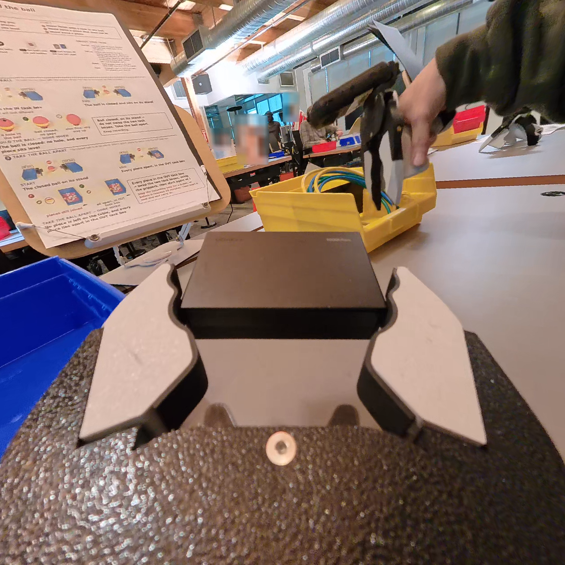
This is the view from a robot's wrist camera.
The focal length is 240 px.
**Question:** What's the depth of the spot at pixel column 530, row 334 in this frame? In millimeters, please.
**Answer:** 203 mm

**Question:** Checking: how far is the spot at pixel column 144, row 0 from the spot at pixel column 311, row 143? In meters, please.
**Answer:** 3.846 m

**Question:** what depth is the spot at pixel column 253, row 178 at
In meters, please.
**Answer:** 2.192 m

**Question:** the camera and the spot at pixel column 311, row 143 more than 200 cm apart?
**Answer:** yes

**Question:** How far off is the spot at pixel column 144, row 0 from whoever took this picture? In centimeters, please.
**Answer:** 407.8 cm

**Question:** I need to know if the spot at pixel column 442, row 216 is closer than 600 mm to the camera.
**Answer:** yes

